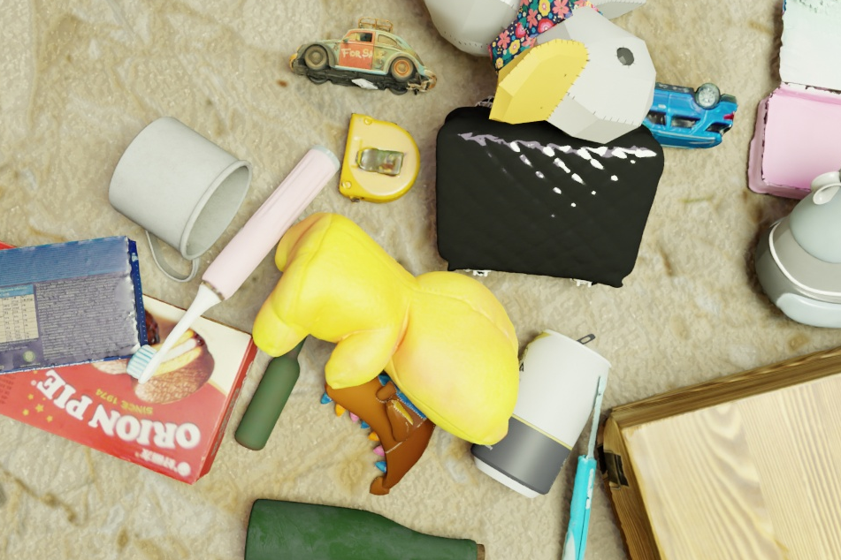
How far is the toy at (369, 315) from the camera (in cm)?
56.4
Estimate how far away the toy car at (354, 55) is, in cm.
61.4
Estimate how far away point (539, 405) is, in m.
0.57
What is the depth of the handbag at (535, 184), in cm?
60.2
